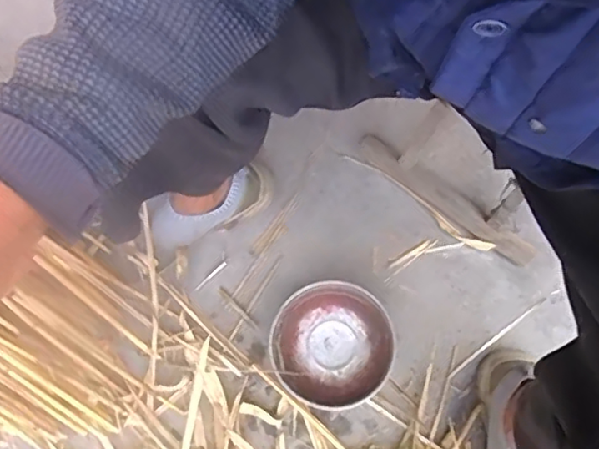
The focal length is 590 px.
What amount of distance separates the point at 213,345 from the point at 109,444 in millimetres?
184

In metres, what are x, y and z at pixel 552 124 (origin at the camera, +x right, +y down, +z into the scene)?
(0.123, -0.048, 0.287)

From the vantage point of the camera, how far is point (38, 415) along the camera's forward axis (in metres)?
0.746

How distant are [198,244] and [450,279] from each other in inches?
14.64

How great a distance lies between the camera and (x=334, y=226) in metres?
0.890

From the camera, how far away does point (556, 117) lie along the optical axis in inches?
11.12

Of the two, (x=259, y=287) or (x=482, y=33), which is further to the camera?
(x=259, y=287)

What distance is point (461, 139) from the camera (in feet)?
3.041

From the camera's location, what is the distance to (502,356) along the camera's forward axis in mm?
803

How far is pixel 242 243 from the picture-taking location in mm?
882

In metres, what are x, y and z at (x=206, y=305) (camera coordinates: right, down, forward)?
(-0.134, 0.118, 0.857)

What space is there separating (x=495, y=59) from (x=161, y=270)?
0.625m

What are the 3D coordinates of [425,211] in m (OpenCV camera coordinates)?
(0.190, -0.019, 0.892)

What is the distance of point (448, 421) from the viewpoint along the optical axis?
2.661 ft

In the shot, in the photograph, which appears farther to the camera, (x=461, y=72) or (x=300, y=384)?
(x=300, y=384)

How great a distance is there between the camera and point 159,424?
790 mm

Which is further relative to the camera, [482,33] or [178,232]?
[178,232]

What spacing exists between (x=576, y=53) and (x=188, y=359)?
2.253 feet

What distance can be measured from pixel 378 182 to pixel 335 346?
0.258 meters

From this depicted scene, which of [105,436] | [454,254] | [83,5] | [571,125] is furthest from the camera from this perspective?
[454,254]

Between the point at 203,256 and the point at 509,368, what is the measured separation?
0.450m

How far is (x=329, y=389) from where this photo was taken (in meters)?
0.813

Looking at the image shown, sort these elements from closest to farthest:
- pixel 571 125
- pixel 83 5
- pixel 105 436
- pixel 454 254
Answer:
1. pixel 571 125
2. pixel 83 5
3. pixel 105 436
4. pixel 454 254
